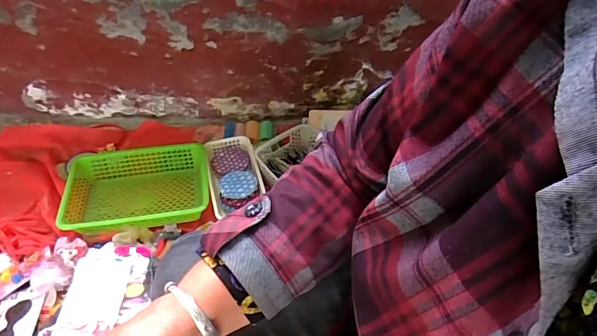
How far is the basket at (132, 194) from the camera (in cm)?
95.8
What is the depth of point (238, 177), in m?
0.982
